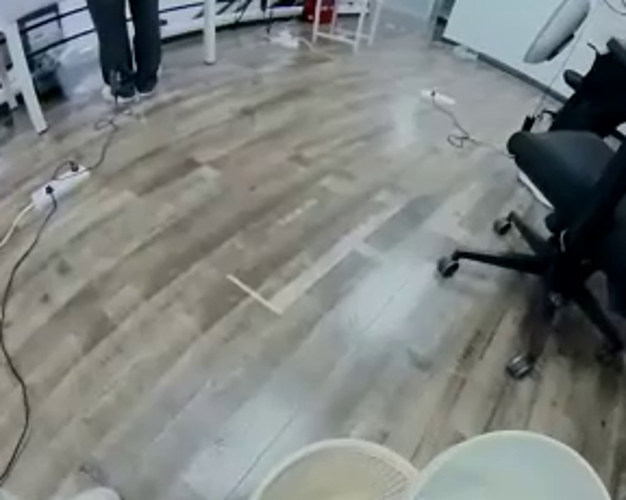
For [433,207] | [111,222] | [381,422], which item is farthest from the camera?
[433,207]

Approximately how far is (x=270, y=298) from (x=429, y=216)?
660mm

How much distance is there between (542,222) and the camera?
1246 millimetres

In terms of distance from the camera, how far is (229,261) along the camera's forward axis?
3.188 feet

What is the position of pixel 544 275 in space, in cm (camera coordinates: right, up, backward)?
(68.8, -4.2, -83.3)

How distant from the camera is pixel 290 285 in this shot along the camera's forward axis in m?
0.916

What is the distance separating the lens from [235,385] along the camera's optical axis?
0.711m

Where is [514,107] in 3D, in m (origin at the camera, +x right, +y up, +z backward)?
(1.519, 1.245, -2.339)

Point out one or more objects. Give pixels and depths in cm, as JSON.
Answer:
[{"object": "black office chair", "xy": [616, 205], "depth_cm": 46.5}]

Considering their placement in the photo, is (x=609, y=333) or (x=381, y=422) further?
(x=609, y=333)

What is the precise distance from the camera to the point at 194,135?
4.844 feet

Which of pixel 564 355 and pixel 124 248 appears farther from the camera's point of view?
pixel 124 248

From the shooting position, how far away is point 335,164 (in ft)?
4.471

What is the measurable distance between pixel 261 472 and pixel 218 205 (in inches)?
33.21

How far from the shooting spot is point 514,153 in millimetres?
674

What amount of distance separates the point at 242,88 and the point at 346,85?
1.994 ft

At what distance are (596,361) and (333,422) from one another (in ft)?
2.893

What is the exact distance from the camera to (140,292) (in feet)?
2.927
